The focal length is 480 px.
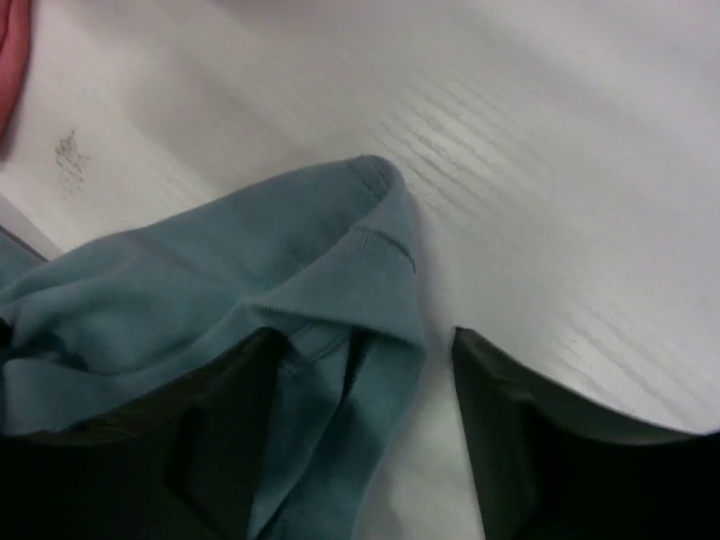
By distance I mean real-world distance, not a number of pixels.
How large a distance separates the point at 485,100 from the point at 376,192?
46 mm

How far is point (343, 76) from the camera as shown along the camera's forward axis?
0.163 meters

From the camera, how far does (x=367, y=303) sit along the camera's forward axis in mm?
144

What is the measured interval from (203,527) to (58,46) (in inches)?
7.65

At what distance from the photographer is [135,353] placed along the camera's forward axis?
0.163m

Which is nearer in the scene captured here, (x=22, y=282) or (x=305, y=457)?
(x=305, y=457)

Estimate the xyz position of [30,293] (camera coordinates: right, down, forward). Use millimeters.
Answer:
(-121, 9, 174)

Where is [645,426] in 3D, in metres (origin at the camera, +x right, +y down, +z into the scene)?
(0.045, 0.024, 0.073)

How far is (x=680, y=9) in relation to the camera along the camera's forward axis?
0.140 meters

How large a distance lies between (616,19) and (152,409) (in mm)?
165

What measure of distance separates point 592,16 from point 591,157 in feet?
0.143

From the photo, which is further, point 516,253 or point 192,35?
point 192,35

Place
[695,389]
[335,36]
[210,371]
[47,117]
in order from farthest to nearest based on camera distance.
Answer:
[47,117], [335,36], [695,389], [210,371]

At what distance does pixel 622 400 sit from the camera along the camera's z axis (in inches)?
5.76

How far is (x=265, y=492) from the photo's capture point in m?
0.147

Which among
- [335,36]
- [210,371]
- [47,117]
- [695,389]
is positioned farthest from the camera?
[47,117]

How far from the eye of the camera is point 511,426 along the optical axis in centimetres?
8.7

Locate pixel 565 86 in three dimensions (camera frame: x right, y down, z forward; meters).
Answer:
(0.064, -0.058, 0.148)

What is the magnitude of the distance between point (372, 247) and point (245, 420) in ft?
0.205

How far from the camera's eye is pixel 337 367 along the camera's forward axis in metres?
0.148

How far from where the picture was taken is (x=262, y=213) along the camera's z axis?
0.161 m

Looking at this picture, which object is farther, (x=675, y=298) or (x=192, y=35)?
(x=192, y=35)
